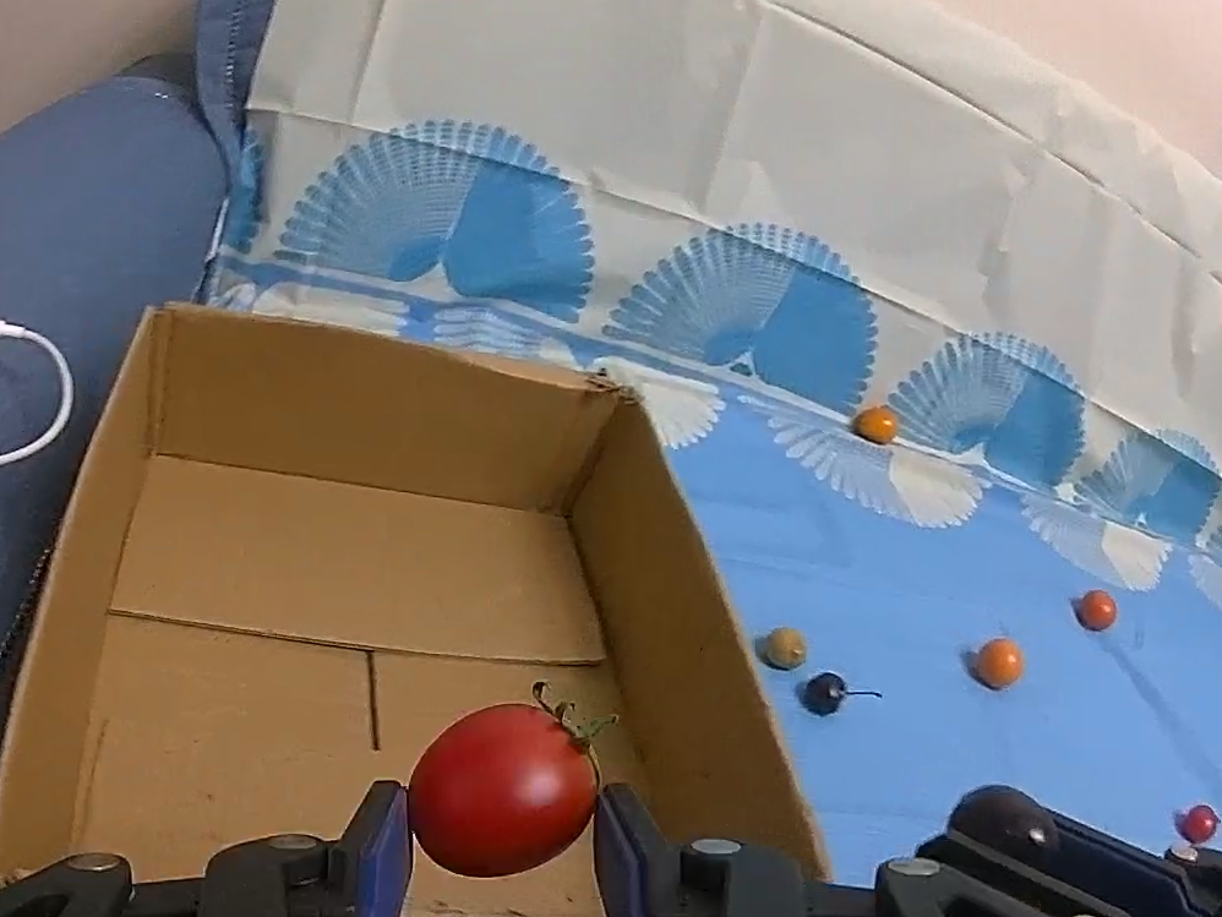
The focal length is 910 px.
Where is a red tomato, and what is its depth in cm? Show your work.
Position in the image: (501, 791)
Opposite edges: (502, 705), (502, 874)
Size in the image = 874 - 705 = 169 px
Physical size ≈ 2.8 cm
Depth = focal length × physical size / size in the image = 910 × 2.8 / 169 = 15.1 cm
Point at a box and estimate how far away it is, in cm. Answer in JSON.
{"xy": [331, 542], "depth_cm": 49.4}
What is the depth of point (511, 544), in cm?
53.8
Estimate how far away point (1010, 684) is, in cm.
61.8
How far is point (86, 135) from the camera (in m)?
0.537
